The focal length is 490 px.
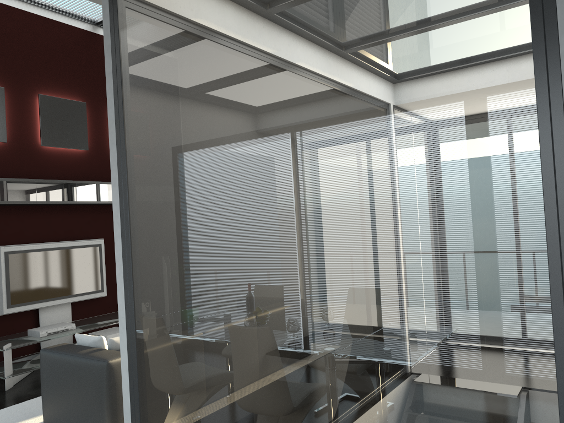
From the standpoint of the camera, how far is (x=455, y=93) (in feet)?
4.43

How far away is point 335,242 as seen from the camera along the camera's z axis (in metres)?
1.58

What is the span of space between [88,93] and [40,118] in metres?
0.89

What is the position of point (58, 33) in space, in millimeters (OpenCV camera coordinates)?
(-3051, -2428, 6657)

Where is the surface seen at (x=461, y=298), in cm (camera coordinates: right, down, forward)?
(50, 24, 135)

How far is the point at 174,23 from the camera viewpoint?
1.98 metres

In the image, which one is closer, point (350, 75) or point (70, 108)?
point (350, 75)

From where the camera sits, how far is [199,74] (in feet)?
6.26

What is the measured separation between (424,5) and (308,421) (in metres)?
1.36

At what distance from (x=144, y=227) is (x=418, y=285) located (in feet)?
3.98

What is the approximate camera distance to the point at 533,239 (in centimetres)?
125

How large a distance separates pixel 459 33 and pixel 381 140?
1.17 feet

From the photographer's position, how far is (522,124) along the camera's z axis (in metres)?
1.26

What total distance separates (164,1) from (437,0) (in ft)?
3.78

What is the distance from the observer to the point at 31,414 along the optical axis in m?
4.33

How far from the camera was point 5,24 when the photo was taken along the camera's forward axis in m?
6.08

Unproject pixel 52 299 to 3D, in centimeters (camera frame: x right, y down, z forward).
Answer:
(-289, 111, 615)

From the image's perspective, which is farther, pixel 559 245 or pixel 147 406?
pixel 147 406

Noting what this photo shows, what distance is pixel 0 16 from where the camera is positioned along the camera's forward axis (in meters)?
6.04

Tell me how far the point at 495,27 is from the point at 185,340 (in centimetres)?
155

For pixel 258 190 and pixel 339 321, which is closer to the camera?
pixel 339 321

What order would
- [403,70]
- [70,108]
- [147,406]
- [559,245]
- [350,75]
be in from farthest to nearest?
[70,108] > [147,406] > [350,75] > [403,70] > [559,245]

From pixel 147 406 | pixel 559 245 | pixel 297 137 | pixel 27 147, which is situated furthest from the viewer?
pixel 27 147
